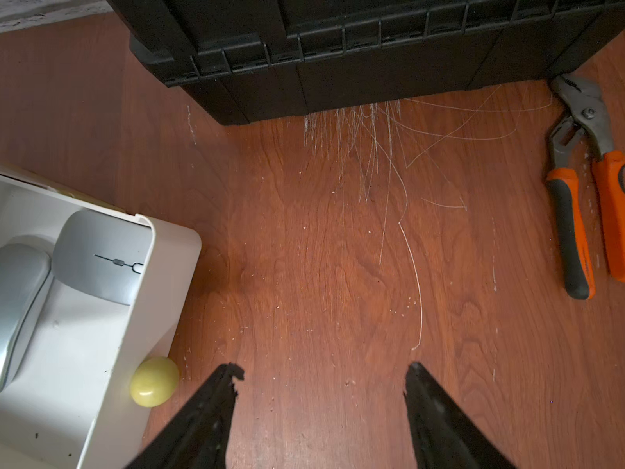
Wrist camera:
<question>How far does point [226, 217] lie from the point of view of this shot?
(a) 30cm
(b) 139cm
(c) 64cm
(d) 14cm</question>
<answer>a</answer>
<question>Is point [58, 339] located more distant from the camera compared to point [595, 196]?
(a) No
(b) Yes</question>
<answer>b</answer>
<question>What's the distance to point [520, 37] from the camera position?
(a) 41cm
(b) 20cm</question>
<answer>b</answer>
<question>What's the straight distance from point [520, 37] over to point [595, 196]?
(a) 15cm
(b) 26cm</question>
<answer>a</answer>
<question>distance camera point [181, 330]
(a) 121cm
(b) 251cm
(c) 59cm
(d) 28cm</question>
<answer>d</answer>
